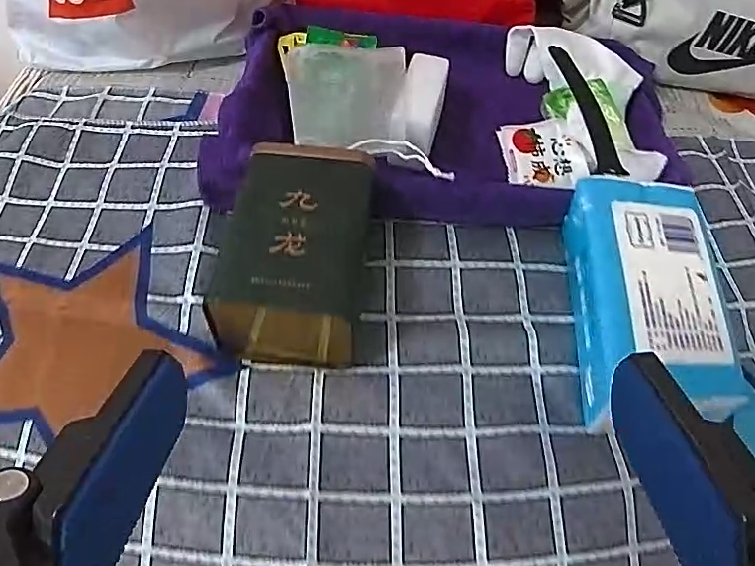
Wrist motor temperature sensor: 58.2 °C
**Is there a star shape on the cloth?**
Yes, there is a star shape on the left side of the cloth.

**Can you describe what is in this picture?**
A gripper reaches over a checked cloth holding a dark green tin and a blue box, with a purple fabric-lined container of small items and some bags behind them.

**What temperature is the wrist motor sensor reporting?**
The wrist motor temperature sensor reports 58.2 °C.

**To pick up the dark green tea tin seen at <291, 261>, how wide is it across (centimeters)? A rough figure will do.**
8

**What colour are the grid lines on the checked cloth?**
White

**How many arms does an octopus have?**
Eight arms

